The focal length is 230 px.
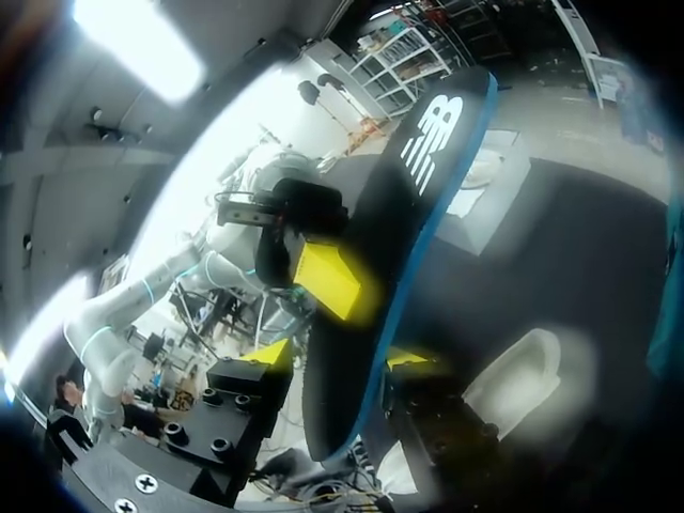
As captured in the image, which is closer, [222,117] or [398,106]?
[222,117]

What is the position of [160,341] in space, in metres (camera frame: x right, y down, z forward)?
(-3.732, 1.769, 3.528)

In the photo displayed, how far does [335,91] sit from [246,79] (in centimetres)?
182.9

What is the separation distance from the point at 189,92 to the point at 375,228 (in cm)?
502.0

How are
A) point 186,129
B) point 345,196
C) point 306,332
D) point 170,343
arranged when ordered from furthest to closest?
point 170,343 > point 186,129 > point 306,332 > point 345,196

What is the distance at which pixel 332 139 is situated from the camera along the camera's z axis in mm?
4187

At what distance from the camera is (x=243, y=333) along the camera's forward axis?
6.230 feet

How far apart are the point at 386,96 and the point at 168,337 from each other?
23.605ft

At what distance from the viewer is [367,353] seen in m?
0.090

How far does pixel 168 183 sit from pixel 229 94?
208.8cm

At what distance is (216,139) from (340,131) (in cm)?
249.5

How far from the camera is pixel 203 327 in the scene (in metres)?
1.751

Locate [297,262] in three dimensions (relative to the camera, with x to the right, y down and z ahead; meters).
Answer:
(-0.021, 0.002, 0.122)

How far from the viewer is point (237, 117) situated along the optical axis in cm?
338.6

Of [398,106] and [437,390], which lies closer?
[437,390]

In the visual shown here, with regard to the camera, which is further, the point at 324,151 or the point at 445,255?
the point at 324,151

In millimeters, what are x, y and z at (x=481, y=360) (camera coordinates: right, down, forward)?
(215, 150, 256)

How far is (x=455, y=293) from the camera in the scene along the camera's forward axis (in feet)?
1.185

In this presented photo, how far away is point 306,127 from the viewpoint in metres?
3.908

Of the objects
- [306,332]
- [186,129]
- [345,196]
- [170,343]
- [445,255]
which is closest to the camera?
[445,255]

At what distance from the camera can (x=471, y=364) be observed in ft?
0.863

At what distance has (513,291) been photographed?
274 millimetres

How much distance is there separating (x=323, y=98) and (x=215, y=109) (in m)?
2.157
